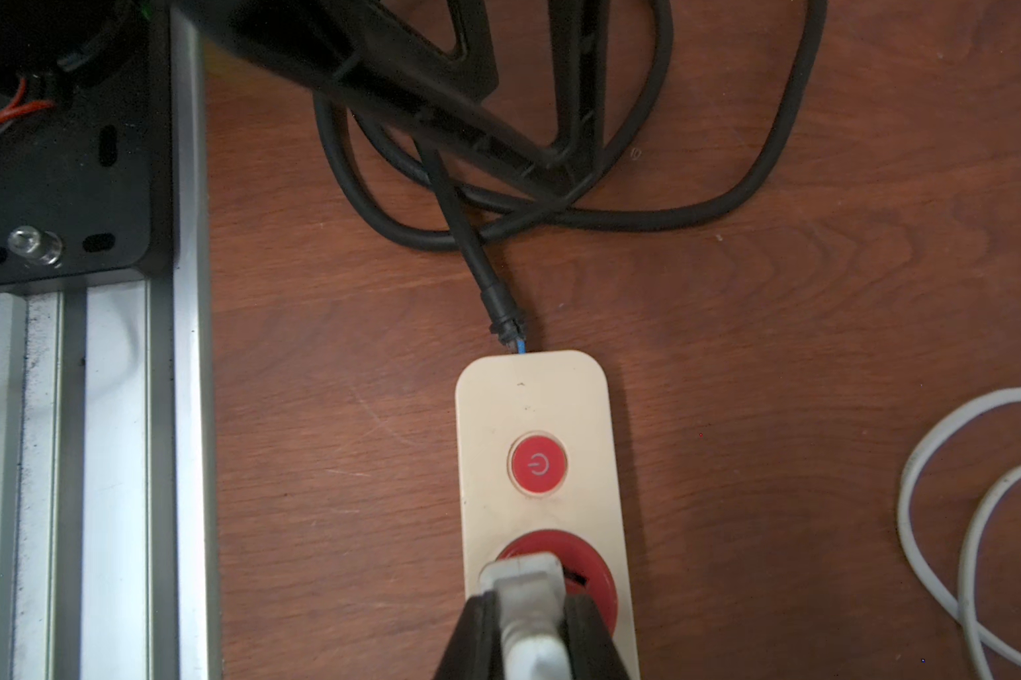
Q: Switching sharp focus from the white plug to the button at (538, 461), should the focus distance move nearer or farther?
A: Farther
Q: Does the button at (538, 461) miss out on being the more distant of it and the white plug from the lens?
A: No
